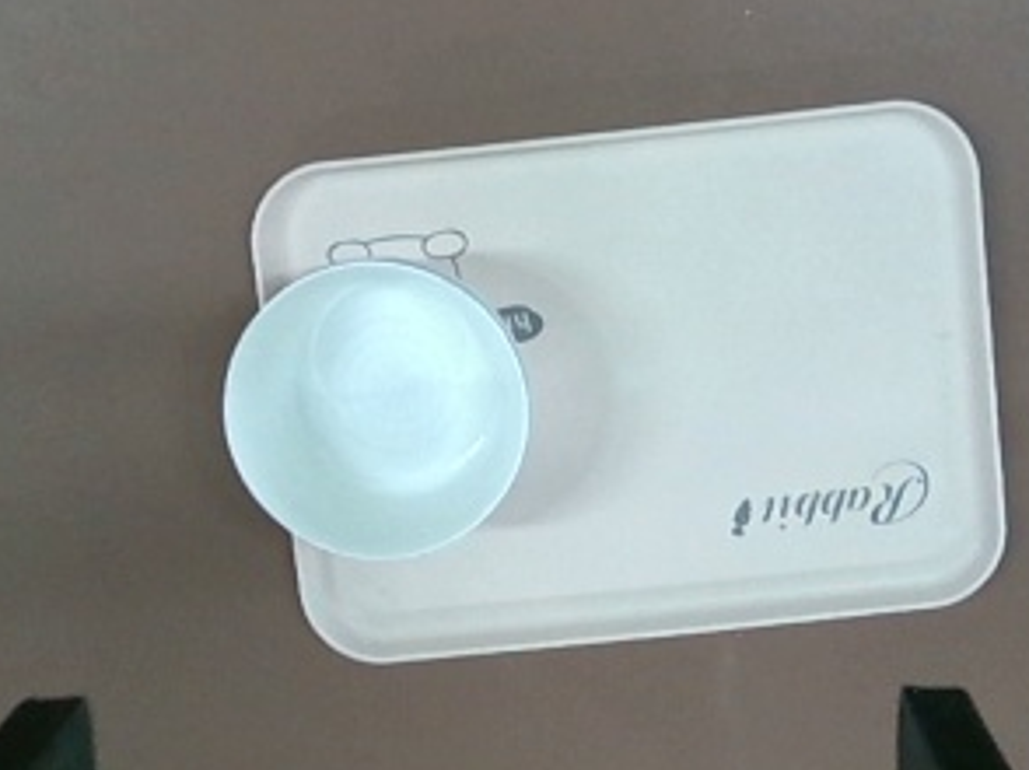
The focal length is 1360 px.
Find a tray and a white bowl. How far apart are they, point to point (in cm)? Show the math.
Tray: at (743, 302), depth: about 57.8 cm
White bowl: at (379, 400), depth: about 57.0 cm
Offset in the image plane: about 15.9 cm
Depth offset = 57.8 - 57.0 = 0.8 cm
Distance = sqrt(offset in the image plane^2 + depth offset^2) = sqrt(15.9^2 + 0.8^2) = 15.9 cm
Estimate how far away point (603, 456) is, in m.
0.59
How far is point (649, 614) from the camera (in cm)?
59.4
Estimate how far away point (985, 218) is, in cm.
57.5
